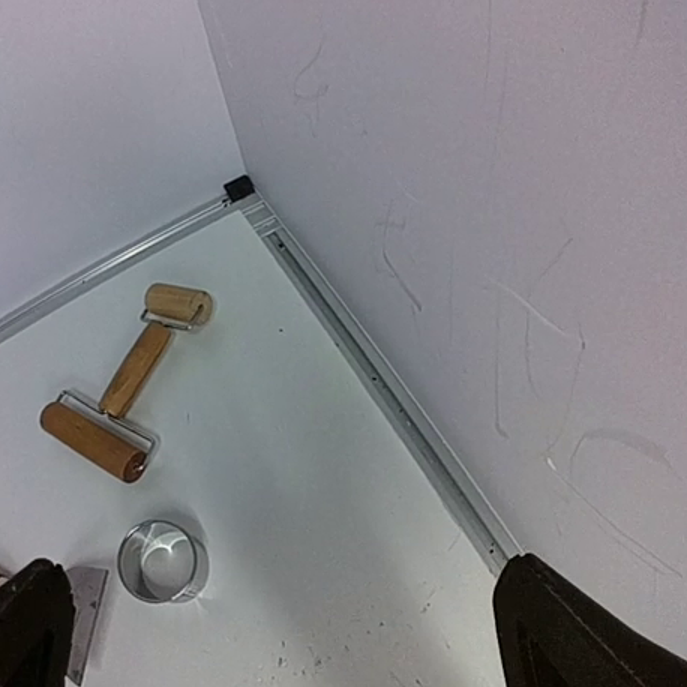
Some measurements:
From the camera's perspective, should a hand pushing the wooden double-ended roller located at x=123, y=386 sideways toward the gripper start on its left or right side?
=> left
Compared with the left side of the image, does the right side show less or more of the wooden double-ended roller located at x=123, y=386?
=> less
